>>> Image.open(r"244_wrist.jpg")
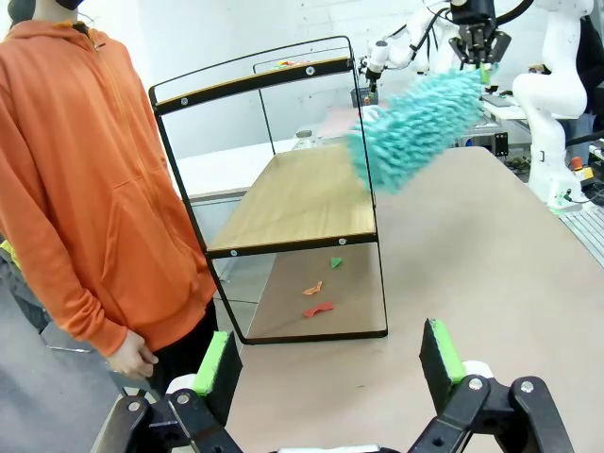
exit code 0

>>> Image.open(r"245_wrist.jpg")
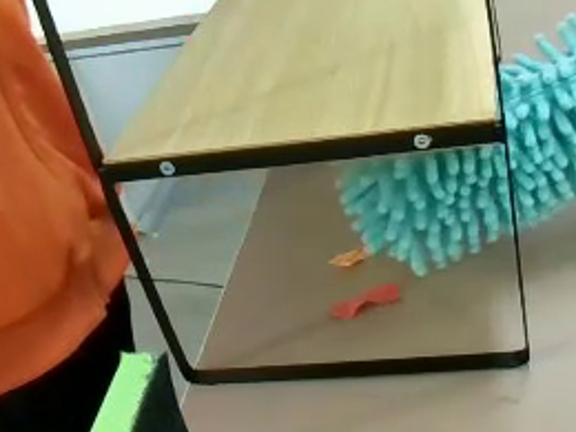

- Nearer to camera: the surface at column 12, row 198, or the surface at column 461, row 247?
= surface at column 461, row 247
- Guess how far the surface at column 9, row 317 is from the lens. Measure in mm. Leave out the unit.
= 625
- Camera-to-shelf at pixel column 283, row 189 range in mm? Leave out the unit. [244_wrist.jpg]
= 523
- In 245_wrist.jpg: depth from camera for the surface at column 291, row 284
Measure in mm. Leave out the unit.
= 547
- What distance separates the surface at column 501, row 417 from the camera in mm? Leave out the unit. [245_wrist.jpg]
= 414
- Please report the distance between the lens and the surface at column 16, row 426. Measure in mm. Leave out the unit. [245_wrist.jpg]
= 711
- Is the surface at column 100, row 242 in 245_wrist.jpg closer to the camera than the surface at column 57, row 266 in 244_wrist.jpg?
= No.
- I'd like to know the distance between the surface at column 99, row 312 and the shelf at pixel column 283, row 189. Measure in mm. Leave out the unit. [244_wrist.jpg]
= 363
